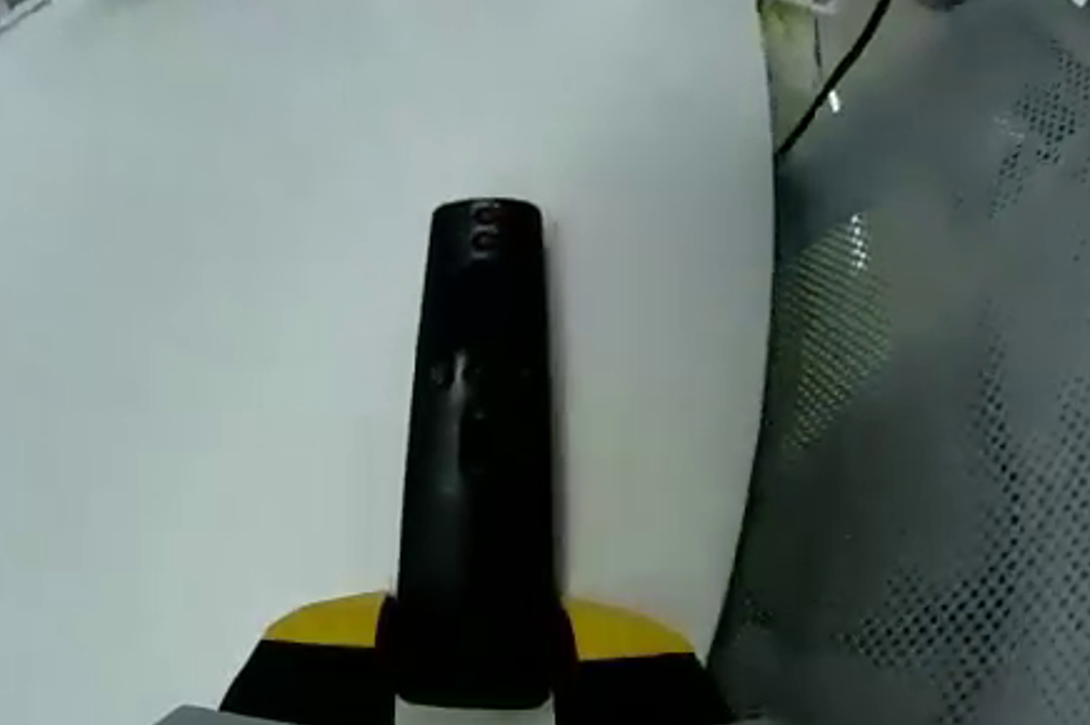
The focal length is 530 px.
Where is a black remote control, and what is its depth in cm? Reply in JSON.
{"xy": [473, 623], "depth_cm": 10.0}
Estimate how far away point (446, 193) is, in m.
0.196
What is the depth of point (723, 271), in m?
0.177
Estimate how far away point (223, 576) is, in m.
0.126
